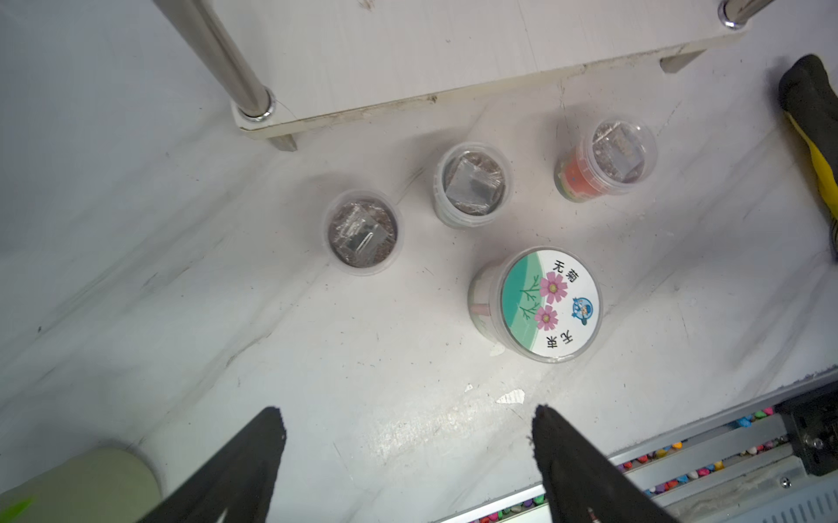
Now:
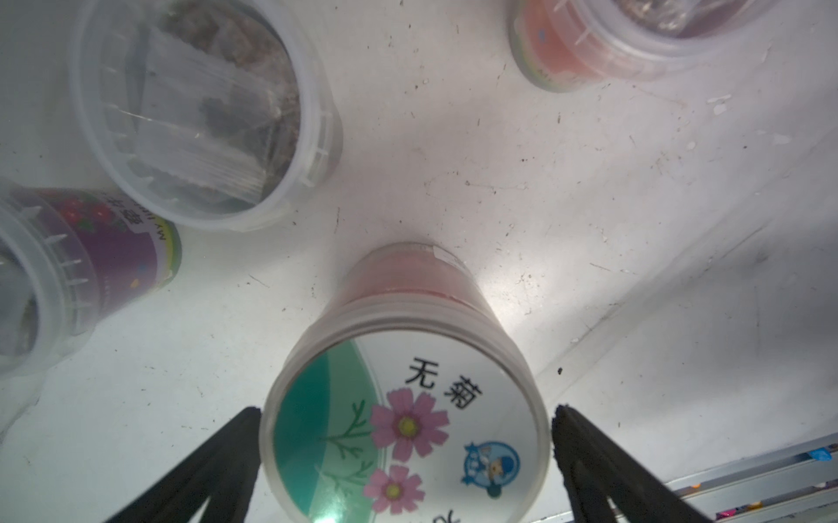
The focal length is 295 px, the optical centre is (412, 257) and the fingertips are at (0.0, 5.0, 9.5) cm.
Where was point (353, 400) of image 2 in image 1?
[534, 275]
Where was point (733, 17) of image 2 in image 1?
[639, 178]
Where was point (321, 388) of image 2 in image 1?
[523, 269]
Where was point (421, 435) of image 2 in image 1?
[557, 292]
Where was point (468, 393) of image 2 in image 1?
[574, 276]
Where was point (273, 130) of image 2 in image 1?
[494, 191]
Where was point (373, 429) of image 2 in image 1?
[540, 288]
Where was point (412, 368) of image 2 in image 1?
[555, 264]
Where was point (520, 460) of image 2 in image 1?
[593, 307]
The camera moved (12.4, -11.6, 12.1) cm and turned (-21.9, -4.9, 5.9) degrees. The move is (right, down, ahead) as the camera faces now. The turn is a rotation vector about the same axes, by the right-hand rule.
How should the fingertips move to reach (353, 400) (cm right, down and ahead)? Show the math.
Same point in image 1: (534, 275)
Lens distortion: small
Without the rotation = (534, 275) rotated by (21.9, 4.9, -5.9) degrees = (569, 141)
Disparity in y = 141 - 400 = -259 px
Pixels from centre = 141 - 257 = -116 px
Depth = (focal length * move down - pixels from centre * move ahead) / disparity = (295 * (-11.6) - (-116) * 12.1) / (-259) = (-3422 - (-1403.6)) / (-259) = -2018.4 / (-259) = 7.8 cm
Right of the camera ≈ -1.6 cm
Down from the camera ≈ 3.5 cm
Offset = (right, down, depth) - fingertips = (-1.6, 3.5, 7.8) - (0.0, 5.0, 9.5) = (-1.6, -1.5, -1.7) cm
Between the fingers? no
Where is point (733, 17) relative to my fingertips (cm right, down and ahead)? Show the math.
Same point in image 1: (639, 178)
Lens distortion: small, but non-square pixels can throw off triangulation
Depth ≈ 8.0 cm
Right of the camera ≈ 8.7 cm
Down from the camera ≈ -6.1 cm
Offset = (right, down, depth) - fingertips = (8.7, -6.1, 8.0) - (0.0, 5.0, 9.5) = (8.7, -11.1, -1.5) cm
Between the fingers? no
